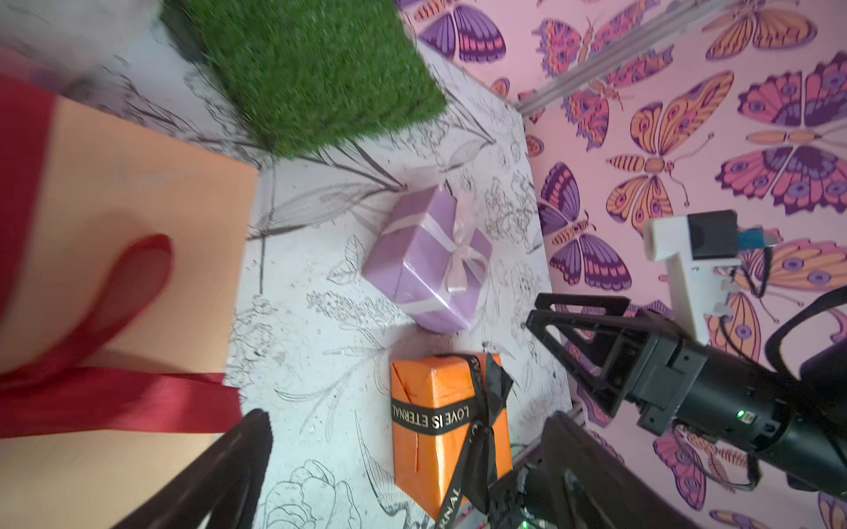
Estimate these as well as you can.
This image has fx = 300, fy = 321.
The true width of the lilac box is 0.16 m.
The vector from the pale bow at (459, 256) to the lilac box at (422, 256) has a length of 0.06 m.
